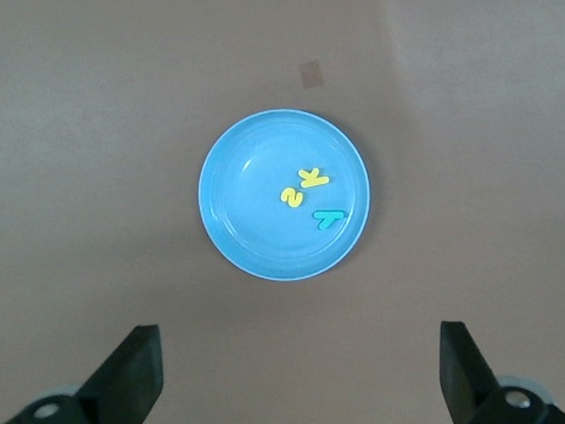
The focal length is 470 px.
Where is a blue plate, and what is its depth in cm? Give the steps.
Location: (278, 234)
Edges: (199, 195), (369, 195)
Apparent size = 369 - 199 = 170 px
True size ≈ 19.6 cm
Depth = focal length · true size / apparent size = 470 · 19.6 / 170 = 54.2 cm
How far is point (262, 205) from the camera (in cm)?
56.2
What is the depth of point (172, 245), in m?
0.576
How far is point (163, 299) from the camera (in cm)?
57.9
